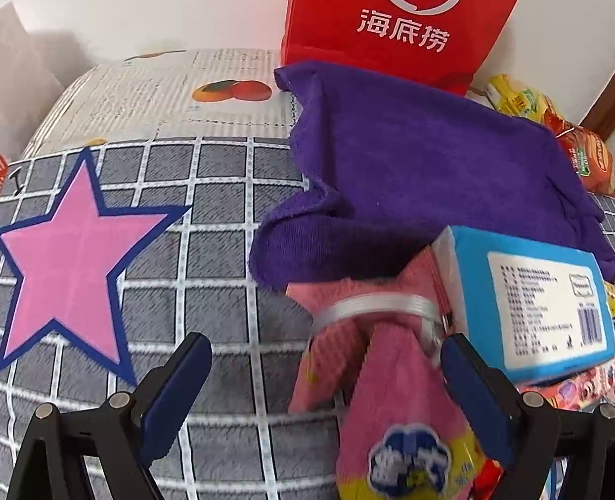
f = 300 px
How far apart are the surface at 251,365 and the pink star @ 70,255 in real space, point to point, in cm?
14.8 centimeters.
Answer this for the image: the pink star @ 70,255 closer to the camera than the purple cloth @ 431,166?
Yes.
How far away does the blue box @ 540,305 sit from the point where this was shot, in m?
0.131 meters.
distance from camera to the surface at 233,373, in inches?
5.9 inches.
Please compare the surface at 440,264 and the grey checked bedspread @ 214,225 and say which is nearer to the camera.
The surface at 440,264.
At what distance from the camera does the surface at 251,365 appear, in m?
0.155 meters.
